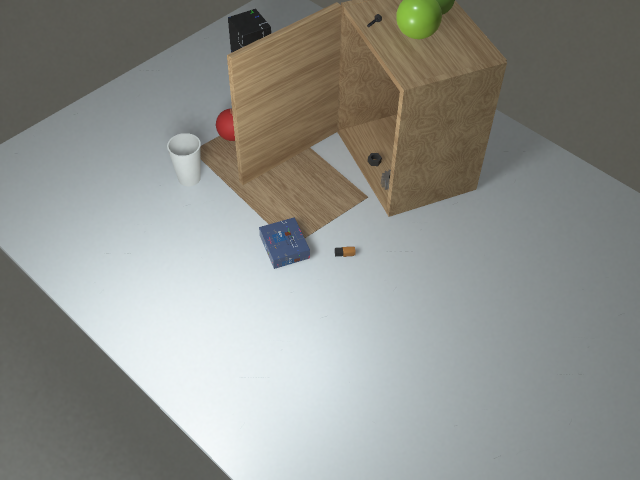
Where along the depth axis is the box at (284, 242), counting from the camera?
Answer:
153 centimeters.
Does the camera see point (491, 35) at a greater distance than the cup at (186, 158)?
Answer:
Yep.
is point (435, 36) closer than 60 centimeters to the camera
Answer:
Nope.
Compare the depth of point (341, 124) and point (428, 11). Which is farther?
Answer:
Point (341, 124).
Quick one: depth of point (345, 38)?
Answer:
156 centimeters.
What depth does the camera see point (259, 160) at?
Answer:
164 centimeters.
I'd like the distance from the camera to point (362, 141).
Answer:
173 centimeters.
